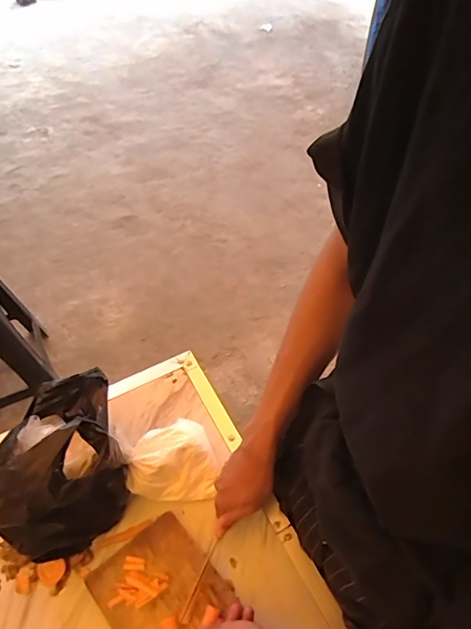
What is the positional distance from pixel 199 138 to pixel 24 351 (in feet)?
5.124

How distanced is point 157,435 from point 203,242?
1419mm

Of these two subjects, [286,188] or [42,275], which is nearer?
[42,275]

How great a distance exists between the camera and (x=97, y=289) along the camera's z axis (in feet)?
6.109

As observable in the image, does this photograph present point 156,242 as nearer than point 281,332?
No

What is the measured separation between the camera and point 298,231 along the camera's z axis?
2.053 metres

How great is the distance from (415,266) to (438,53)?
0.374ft

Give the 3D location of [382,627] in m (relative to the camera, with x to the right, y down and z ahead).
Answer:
(0.145, 0.307, 0.412)

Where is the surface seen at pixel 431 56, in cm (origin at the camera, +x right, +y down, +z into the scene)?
(10.6, -13.8, 24.2)

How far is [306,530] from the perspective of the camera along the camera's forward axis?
1.704ft

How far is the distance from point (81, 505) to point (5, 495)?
0.090 m

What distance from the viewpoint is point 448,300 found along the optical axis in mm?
254

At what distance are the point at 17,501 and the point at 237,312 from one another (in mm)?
1278

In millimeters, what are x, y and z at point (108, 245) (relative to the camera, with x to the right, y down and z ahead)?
(-530, -287, 2012)

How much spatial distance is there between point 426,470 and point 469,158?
18.7 centimetres

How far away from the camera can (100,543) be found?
2.032 ft

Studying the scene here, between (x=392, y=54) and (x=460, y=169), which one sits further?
(x=392, y=54)

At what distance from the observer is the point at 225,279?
72.72 inches

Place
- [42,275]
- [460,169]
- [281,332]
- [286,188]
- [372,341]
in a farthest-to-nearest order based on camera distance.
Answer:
[286,188], [42,275], [281,332], [372,341], [460,169]

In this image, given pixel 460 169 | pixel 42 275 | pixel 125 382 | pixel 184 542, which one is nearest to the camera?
pixel 460 169

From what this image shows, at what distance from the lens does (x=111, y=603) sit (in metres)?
0.564

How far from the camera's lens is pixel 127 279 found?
6.117 ft

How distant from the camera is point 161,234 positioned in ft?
6.662
